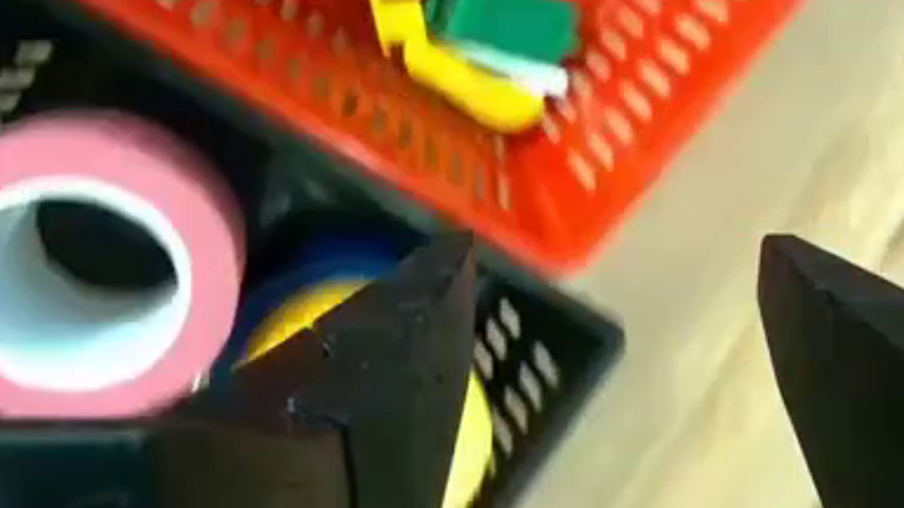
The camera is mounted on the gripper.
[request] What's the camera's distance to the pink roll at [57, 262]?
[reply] around 7.4in
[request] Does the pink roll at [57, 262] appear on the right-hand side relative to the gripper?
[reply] no
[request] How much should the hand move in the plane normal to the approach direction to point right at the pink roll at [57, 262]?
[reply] left by 5.3in; down by 1.4in
